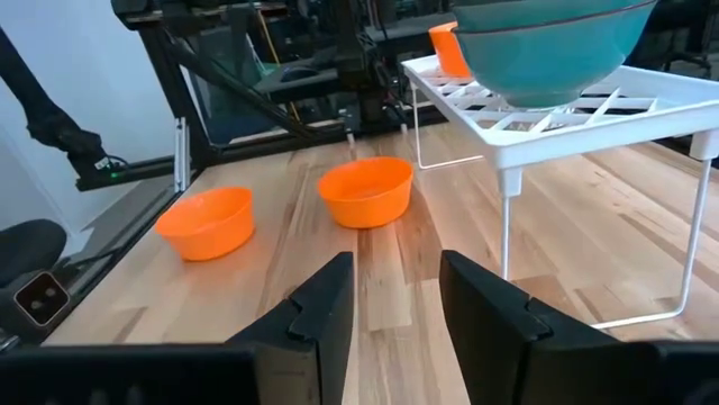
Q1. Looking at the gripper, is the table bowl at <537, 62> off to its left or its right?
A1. Right

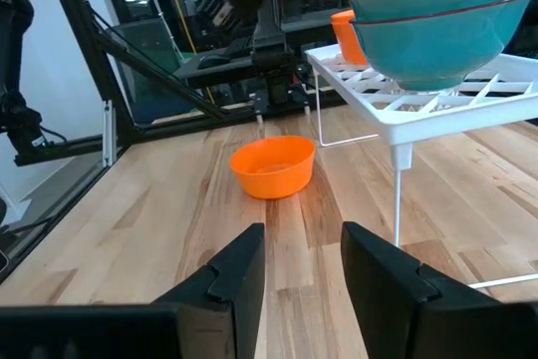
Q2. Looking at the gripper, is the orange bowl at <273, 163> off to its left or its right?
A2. Left

